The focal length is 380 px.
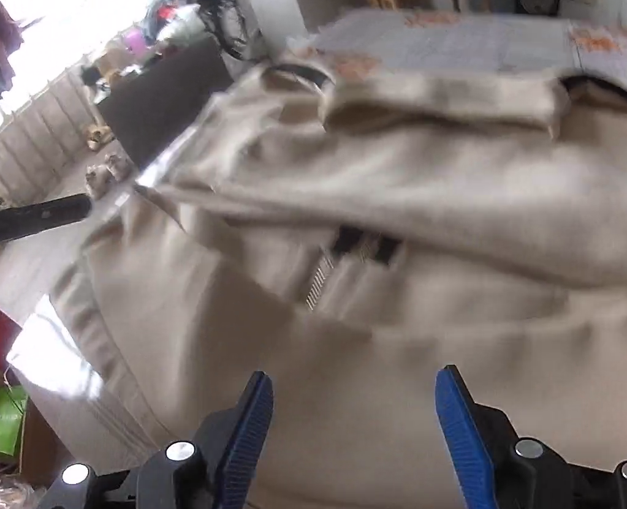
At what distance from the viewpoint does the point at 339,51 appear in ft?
1.628

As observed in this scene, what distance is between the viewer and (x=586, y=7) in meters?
1.169

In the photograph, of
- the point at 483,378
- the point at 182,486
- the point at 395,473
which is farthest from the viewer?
the point at 483,378

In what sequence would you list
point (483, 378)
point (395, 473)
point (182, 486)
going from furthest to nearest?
point (483, 378) > point (395, 473) > point (182, 486)

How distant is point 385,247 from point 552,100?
0.174 m

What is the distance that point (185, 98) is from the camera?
143.4 cm

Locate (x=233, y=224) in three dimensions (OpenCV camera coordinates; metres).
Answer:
(-0.058, -0.022, 0.268)

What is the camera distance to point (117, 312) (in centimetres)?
23.2

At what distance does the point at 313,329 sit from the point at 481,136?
191 millimetres

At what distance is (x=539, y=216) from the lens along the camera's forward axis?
0.171 m

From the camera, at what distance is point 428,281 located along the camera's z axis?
0.189 meters

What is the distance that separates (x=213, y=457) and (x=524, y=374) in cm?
13.7

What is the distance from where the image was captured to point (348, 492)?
0.424 feet

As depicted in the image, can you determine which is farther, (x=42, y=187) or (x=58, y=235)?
(x=42, y=187)

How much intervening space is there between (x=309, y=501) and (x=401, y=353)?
0.079 metres

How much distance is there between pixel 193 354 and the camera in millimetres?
177

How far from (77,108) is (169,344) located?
257.3 centimetres

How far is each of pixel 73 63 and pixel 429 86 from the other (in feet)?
8.543

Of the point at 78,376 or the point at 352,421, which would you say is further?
the point at 78,376

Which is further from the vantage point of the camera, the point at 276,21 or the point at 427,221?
the point at 276,21

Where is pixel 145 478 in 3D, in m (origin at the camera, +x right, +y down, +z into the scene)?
(-0.036, 0.044, 0.062)

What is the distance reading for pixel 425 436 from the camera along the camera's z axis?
0.432 feet

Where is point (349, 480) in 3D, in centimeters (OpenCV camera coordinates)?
(1.2, 8.9, 13.0)
